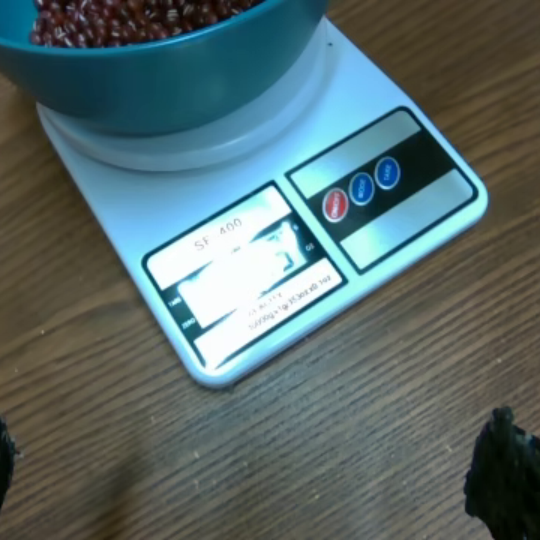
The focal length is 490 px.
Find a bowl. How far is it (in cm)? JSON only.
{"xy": [159, 87], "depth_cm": 15.9}
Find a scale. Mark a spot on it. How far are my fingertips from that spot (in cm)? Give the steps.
Where the fingertips would meet: at (245, 444), depth ≈ 9.5 cm
Scale: at (272, 209), depth ≈ 21.1 cm
Forward = object depth - fingertip depth = 21.1 - 9.5 = 11.6 cm
Right of the fingertips ≈ 1.0 cm
Down from the fingertips ≈ -6.1 cm
Distance = sqrt(forward^2 + right^2 + down^2) = sqrt(11.6^2 + 1.0^2 + (-6.1)^2) = 13.1 cm
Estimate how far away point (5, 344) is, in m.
0.21
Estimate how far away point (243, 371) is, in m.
0.19
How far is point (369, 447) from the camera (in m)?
0.19
